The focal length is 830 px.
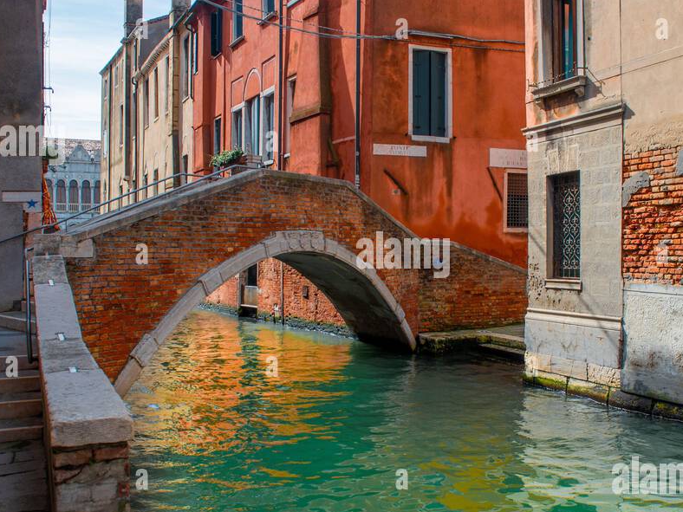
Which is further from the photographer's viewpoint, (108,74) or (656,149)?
(108,74)

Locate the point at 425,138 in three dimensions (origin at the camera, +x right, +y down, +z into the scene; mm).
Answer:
(1495, -2090, 14849)

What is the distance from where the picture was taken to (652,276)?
836 centimetres

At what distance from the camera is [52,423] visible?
3023mm

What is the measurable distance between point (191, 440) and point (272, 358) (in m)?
5.21

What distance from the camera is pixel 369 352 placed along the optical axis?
14292 mm

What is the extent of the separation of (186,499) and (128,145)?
26.7 m

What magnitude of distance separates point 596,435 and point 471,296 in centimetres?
658

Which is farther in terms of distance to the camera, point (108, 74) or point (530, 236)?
point (108, 74)

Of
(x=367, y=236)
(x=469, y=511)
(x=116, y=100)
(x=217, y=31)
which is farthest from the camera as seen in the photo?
(x=116, y=100)

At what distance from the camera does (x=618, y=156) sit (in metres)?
8.88

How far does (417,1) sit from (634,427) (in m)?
9.39

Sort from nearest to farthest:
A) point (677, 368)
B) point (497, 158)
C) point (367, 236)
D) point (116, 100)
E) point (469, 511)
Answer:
point (469, 511) → point (677, 368) → point (367, 236) → point (497, 158) → point (116, 100)

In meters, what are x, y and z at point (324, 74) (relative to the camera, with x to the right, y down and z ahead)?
(-0.30, -3.34, 15.57)

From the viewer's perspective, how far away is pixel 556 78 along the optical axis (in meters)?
10.1

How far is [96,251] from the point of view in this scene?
952 centimetres

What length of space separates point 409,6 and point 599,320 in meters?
7.84

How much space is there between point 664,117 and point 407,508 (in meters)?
4.75

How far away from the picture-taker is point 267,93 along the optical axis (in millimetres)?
18033

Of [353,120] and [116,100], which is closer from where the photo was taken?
[353,120]

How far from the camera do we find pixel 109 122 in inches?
1406

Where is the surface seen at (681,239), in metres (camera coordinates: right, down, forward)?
(3.32, -0.16, 7.94)

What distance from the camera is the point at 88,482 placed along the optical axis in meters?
3.02
